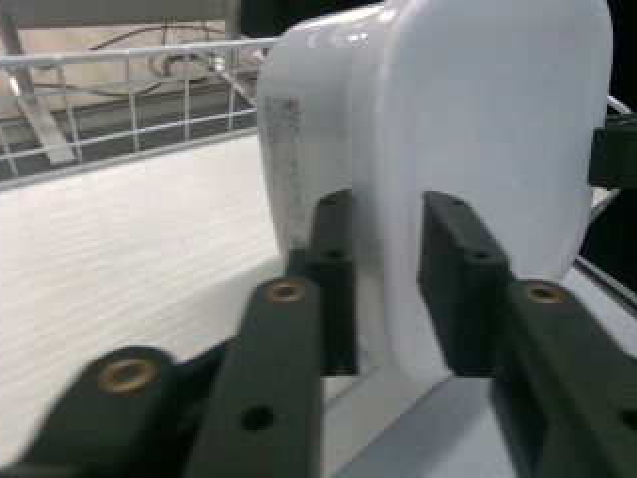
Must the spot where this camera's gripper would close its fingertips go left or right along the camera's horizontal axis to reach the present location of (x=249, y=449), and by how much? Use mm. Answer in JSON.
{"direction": "left", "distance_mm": 28}

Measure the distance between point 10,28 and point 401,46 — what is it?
5.421 ft

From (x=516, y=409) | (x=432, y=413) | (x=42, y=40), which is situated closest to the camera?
(x=516, y=409)

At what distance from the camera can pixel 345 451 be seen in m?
0.319

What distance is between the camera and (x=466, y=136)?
136 mm

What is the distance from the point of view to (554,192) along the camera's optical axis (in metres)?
0.168

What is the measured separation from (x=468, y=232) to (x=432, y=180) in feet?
0.160

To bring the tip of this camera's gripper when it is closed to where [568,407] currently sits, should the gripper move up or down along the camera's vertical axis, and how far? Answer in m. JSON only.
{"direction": "down", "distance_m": 0.018}

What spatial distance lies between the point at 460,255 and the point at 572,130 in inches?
4.65

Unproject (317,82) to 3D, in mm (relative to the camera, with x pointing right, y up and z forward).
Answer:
(0, 47, 132)

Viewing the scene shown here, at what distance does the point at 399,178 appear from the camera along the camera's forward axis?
0.113m

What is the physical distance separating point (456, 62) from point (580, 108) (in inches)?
2.80

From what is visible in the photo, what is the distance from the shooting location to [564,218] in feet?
0.576

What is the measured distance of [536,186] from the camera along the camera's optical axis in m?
0.164

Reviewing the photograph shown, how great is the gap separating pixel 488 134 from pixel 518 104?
16mm

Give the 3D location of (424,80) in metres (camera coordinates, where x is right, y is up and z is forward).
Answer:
(0.028, 0.042, 0.112)

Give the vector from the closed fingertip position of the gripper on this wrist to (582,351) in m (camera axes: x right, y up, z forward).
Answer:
(0.015, -0.013, -0.055)

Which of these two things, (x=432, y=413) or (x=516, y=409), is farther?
(x=432, y=413)

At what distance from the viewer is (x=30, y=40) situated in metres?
1.751

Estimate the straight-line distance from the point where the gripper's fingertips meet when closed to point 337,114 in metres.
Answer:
0.043

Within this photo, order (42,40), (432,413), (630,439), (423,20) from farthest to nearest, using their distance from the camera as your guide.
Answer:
1. (42,40)
2. (432,413)
3. (423,20)
4. (630,439)

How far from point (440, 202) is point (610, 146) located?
0.101 meters

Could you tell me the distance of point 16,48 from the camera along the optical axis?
138.9cm

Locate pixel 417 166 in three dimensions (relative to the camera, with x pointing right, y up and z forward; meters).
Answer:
(0.028, 0.021, 0.121)

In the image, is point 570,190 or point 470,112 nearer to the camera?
point 470,112

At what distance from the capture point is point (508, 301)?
0.224 ft

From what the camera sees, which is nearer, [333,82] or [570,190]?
[333,82]
